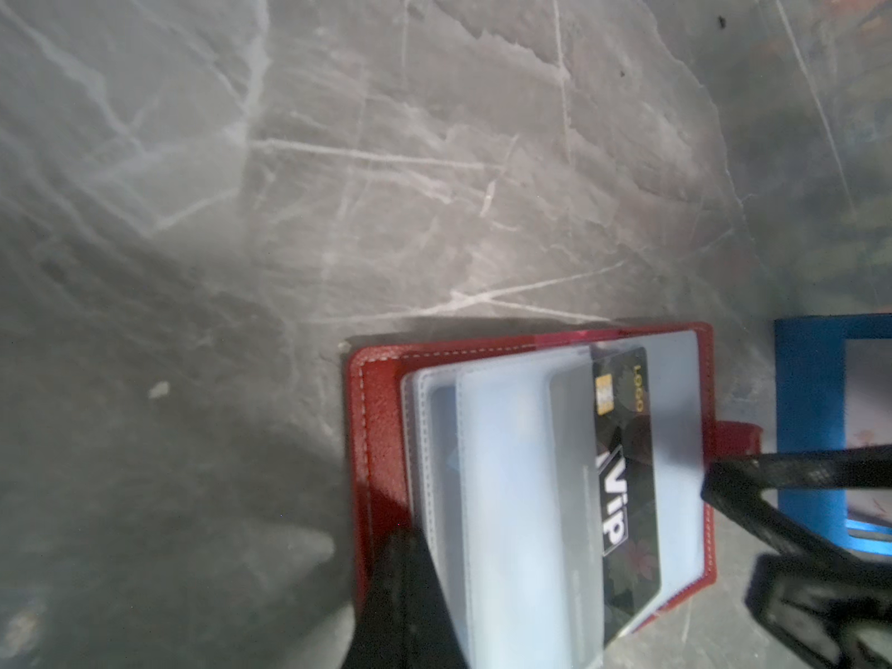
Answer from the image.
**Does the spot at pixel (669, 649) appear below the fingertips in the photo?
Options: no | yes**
yes

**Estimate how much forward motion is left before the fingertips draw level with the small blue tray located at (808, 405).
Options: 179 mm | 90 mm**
90 mm

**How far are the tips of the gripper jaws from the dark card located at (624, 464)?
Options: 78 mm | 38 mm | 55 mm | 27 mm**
78 mm

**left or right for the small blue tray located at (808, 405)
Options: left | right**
right

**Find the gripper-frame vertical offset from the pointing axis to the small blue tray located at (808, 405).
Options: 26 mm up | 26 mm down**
26 mm down

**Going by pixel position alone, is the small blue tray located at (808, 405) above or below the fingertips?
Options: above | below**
above

